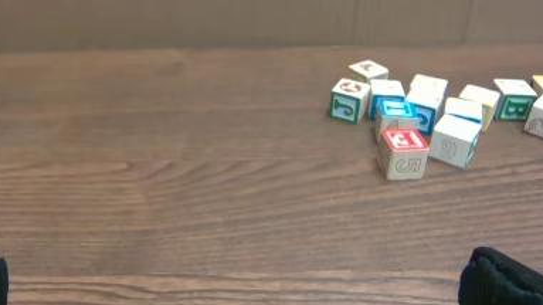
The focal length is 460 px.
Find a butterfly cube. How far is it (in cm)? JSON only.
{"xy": [404, 145], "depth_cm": 35.6}
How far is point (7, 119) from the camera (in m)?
0.470
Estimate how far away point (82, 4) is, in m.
0.598
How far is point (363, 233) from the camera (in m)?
0.319
